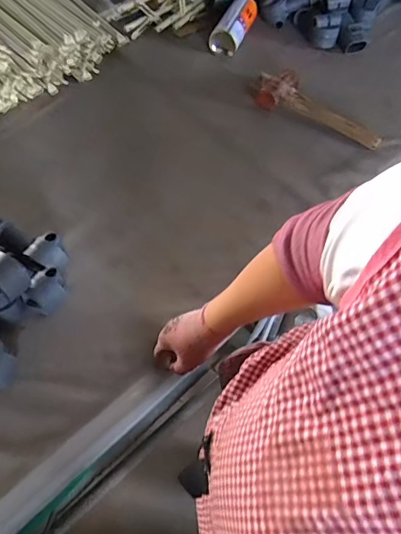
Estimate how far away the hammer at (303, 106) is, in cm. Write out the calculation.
Edges: (251, 88), (382, 139)
Real size across the view ≈ 29.4 cm
Apparent size = sqrt((382 - 251)^2 + (139 - 88)^2) = 141 px
Focal length ≈ 450 px
Distance from the camera = focal length * real size / apparent size = 450 * 29.4 / 141 = 93.8 cm
